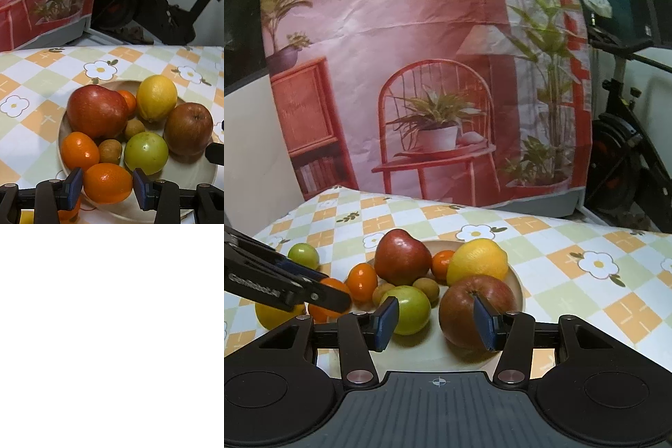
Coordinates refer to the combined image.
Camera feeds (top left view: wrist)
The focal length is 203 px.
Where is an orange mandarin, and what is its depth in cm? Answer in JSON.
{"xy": [108, 186], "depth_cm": 14.1}
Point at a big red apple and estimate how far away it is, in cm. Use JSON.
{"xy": [96, 111], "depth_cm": 20.3}
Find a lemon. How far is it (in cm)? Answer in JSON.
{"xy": [156, 97], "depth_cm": 23.7}
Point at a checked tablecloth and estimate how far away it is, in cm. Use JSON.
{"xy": [3, 109], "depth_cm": 25.5}
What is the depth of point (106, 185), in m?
0.141
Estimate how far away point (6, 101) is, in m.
0.265
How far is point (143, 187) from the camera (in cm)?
11.1
